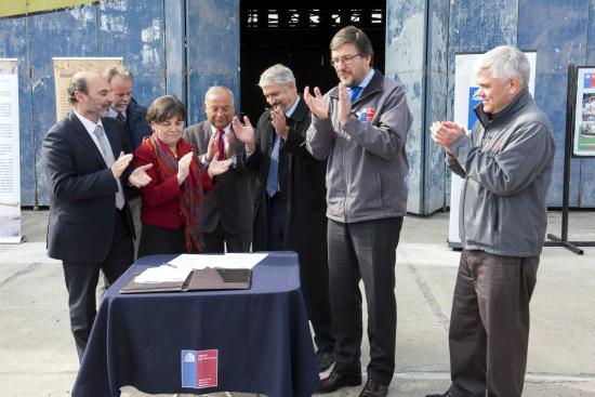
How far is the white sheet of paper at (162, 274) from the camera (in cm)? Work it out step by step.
Endpoints: (135, 276), (189, 273)
Physical span ≈ 21.8 cm
Apparent span = sqrt((189 - 135)^2 + (276 - 273)^2) = 54 px
Focal length ≈ 600 px
Depth = focal length * physical span / apparent span = 600 * 21.8 / 54 = 242.2 cm
